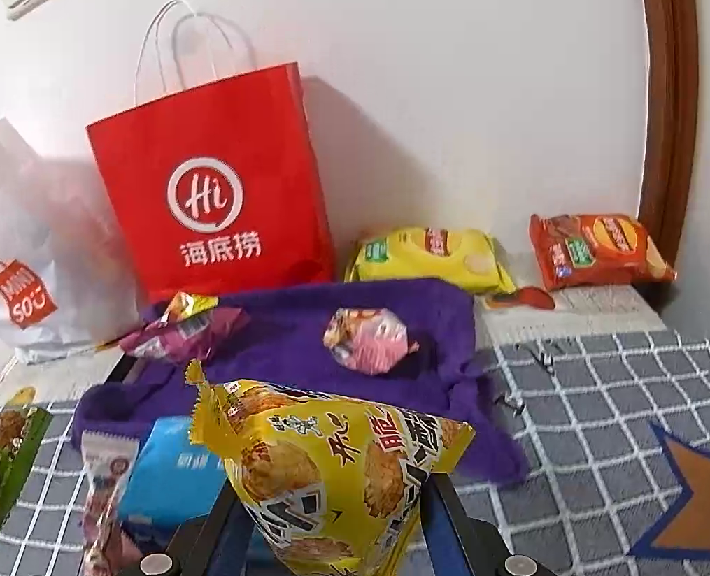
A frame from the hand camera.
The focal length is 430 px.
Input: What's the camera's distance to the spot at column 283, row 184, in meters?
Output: 0.424 m
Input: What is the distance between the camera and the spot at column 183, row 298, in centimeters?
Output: 39.6 cm
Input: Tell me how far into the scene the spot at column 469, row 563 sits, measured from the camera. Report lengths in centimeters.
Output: 6.8 cm
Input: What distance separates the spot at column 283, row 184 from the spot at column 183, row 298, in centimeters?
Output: 14.9 cm
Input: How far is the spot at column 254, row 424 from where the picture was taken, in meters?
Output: 0.089 m
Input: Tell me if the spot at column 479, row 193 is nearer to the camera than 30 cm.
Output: no
